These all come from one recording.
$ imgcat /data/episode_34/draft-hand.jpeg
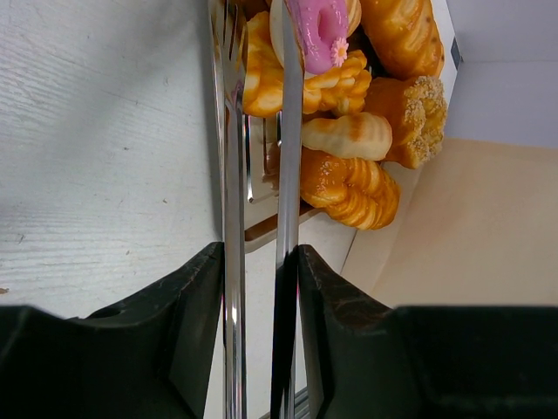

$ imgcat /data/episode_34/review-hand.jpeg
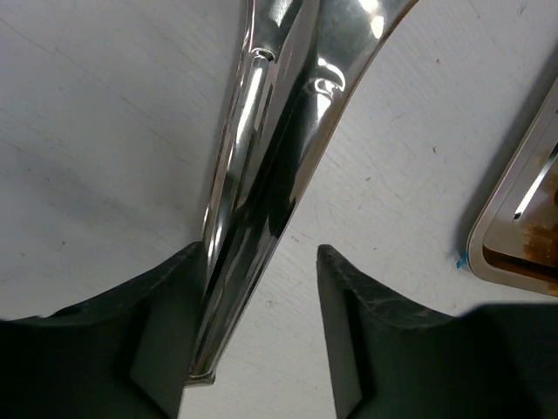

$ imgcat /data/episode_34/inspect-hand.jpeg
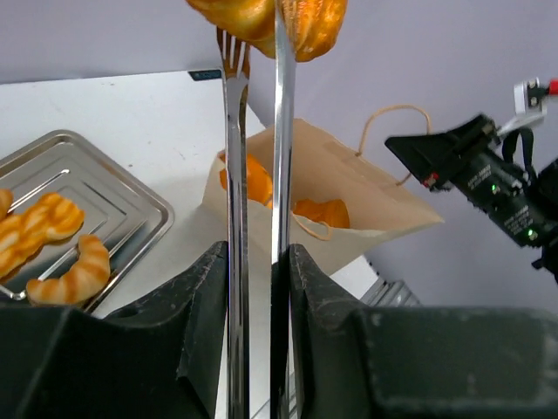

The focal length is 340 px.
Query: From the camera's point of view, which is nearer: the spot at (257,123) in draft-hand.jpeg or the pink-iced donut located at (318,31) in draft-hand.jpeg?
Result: The pink-iced donut located at (318,31) in draft-hand.jpeg.
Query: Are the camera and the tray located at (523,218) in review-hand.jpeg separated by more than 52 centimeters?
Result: No
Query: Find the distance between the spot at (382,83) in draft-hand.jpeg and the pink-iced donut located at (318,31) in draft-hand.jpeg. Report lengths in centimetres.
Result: The distance is about 21.9 centimeters.
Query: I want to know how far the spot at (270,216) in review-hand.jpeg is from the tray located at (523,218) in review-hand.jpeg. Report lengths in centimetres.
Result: Somewhere around 19.0 centimeters.
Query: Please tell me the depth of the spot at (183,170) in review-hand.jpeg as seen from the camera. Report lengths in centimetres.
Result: Around 16.6 centimeters.
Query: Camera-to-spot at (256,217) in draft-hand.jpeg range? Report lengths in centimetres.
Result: The depth is 33.1 centimeters.
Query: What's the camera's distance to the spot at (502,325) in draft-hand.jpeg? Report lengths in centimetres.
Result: It's 3.3 centimeters away.
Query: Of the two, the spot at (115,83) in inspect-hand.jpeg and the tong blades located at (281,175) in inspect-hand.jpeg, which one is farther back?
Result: The farther one is the spot at (115,83) in inspect-hand.jpeg.
